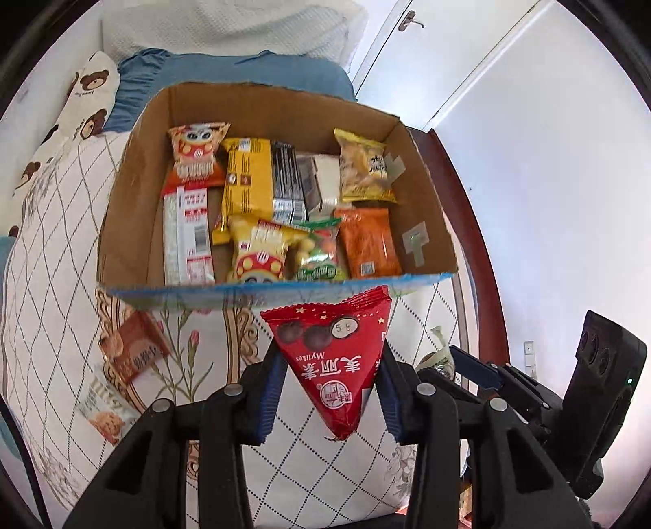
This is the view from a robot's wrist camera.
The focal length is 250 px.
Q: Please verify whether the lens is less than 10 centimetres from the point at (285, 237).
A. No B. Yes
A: A
